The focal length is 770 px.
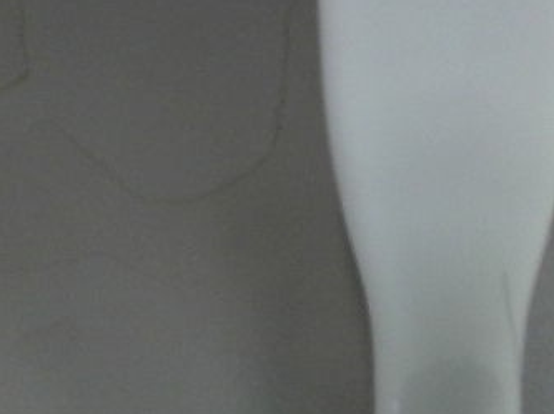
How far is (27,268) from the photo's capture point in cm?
21.1

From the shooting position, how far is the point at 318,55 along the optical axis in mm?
174

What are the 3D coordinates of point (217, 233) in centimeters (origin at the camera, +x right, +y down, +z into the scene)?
(-1.5, 0.7, 19.8)

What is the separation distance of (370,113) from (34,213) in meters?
0.098

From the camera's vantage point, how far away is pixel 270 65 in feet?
0.579

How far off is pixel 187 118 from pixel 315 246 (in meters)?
0.045

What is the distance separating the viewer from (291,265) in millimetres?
199

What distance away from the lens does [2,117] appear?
0.192 m

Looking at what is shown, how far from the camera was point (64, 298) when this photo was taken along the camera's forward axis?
213mm

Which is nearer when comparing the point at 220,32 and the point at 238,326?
the point at 220,32

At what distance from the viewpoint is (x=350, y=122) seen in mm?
150

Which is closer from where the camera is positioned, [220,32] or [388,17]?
[388,17]

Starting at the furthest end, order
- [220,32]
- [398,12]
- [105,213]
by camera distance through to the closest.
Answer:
[105,213]
[220,32]
[398,12]

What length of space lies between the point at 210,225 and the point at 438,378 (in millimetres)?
69

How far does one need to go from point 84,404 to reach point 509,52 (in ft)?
0.512

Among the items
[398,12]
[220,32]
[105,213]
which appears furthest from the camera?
[105,213]

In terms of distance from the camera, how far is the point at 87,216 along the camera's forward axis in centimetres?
20.1

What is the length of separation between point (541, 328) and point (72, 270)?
0.404ft

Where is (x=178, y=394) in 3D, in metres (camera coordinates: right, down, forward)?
(-0.027, 0.052, 0.222)

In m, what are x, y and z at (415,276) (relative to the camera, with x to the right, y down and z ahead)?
(0.028, 0.014, 0.156)

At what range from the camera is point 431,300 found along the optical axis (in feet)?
0.517

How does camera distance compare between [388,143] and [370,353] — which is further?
[370,353]
